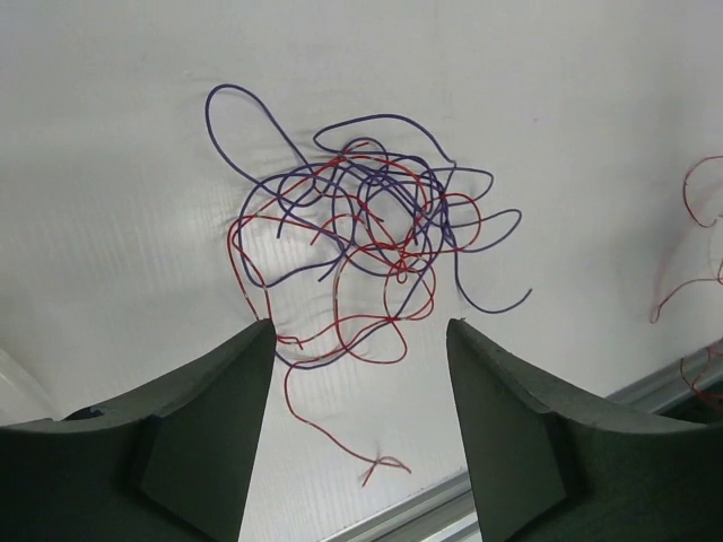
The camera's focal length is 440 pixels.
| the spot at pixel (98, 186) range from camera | 0.223 metres |
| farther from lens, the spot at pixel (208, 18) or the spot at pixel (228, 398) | the spot at pixel (208, 18) |
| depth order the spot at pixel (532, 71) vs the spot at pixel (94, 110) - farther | the spot at pixel (532, 71) |
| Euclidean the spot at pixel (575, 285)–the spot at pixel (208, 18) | 0.336 metres |
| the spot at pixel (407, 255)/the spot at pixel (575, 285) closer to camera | the spot at pixel (407, 255) |
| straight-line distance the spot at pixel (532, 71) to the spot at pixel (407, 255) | 0.179 metres |
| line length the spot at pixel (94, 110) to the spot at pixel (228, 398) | 0.192 metres |
